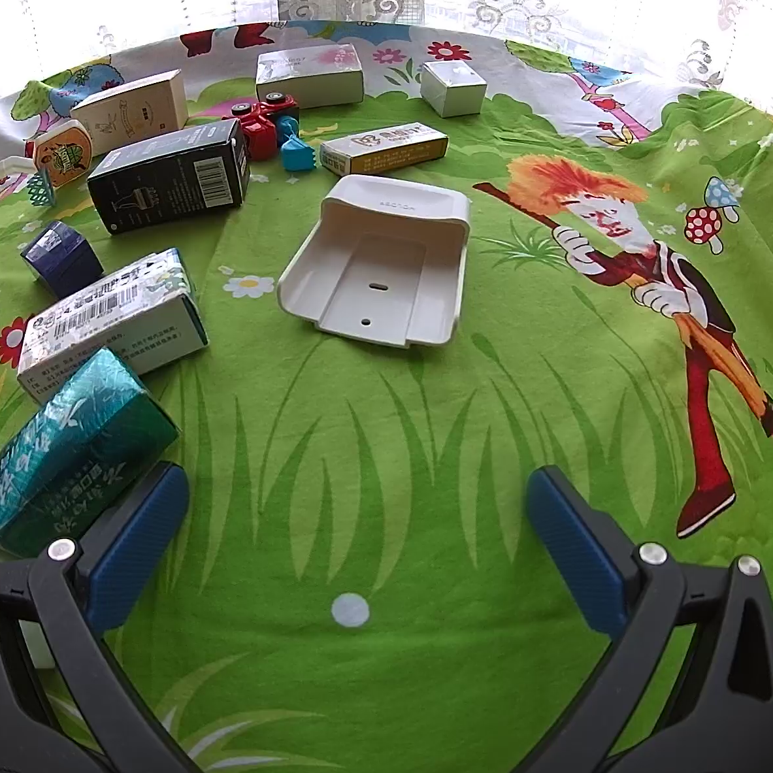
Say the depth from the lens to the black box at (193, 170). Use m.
Maybe 0.173 m.
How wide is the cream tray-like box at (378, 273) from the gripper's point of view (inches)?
Best guess: 2.5 in.
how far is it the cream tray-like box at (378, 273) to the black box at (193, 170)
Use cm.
Somewhere around 10.7 cm.
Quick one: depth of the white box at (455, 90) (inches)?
I'd estimate 10.5 in.
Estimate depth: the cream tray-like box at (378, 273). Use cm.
Estimated at 16.2 cm.
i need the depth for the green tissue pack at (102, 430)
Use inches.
It's 3.7 in away.
